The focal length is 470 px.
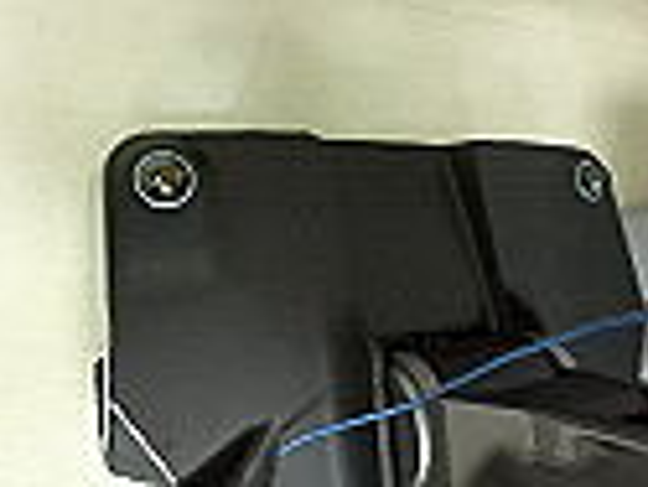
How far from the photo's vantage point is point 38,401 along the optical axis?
630mm

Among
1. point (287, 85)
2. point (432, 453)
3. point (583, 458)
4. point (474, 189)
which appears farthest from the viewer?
point (287, 85)

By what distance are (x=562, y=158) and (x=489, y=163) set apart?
119mm

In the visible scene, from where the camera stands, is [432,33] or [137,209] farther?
[432,33]

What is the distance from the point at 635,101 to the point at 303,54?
0.828m

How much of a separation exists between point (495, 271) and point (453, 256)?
51 mm

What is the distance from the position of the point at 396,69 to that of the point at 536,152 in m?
0.375

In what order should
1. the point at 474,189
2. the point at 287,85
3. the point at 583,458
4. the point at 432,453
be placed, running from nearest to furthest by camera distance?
1. the point at 583,458
2. the point at 432,453
3. the point at 474,189
4. the point at 287,85

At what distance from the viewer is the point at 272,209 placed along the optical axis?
1.535 ft

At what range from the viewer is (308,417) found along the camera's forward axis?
42.7 centimetres

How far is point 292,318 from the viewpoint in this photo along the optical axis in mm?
448

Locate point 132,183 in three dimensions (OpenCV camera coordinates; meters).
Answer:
(-0.172, -0.054, 0.431)

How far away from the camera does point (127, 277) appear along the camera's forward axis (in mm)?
421

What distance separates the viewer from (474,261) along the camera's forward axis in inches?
22.12

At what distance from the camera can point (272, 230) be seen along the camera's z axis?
464 mm

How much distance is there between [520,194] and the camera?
573 millimetres

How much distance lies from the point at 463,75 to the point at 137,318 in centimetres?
78.4

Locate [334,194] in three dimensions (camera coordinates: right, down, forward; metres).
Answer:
(0.011, -0.051, 0.487)

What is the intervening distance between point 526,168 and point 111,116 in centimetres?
58.2

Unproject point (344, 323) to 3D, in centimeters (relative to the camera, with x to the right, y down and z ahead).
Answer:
(2.0, 7.8, 45.4)

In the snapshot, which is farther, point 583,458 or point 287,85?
point 287,85

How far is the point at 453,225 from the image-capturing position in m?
0.574

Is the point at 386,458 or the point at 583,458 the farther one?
the point at 386,458
